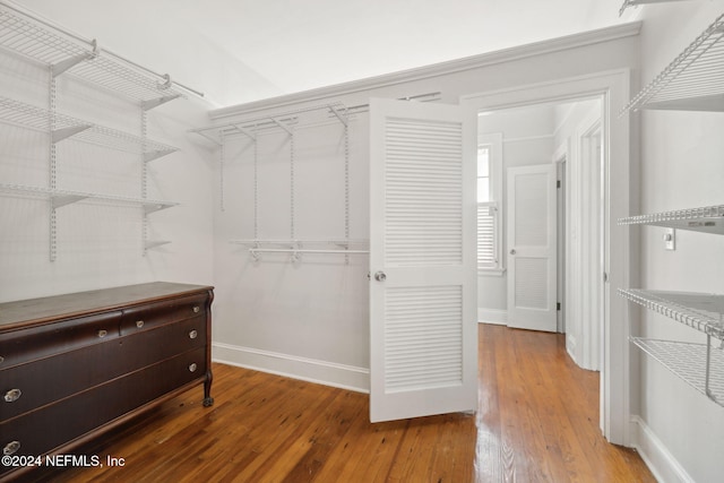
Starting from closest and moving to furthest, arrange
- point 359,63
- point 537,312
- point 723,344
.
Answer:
point 723,344 < point 359,63 < point 537,312

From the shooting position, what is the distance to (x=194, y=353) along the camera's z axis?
2209mm

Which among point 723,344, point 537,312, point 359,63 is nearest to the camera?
point 723,344

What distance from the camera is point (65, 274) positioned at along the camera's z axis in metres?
2.03

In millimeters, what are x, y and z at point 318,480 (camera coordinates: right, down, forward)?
(-218, 1197, 1607)

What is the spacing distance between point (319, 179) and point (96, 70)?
1.65 m

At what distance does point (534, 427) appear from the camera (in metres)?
2.05

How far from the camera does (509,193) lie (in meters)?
4.20

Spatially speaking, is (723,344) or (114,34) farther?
(114,34)

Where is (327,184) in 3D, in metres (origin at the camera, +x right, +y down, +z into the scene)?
(-0.29, -0.47, 2.67)

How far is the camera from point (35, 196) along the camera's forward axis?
6.23ft

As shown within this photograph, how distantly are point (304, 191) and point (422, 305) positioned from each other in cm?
138

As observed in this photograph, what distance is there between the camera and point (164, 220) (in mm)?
2695

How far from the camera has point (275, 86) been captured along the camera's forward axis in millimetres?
3449

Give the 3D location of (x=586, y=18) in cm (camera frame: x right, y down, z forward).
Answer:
(163, -161, 232)

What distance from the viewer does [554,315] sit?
3943 millimetres

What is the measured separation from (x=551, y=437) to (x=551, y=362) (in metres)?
1.30

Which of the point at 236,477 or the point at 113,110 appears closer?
the point at 236,477

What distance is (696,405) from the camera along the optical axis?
1.39 metres

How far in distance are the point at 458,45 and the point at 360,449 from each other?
10.1ft

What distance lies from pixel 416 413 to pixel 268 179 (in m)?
2.22

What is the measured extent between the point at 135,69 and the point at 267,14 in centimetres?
107

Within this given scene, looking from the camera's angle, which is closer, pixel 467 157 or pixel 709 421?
pixel 709 421
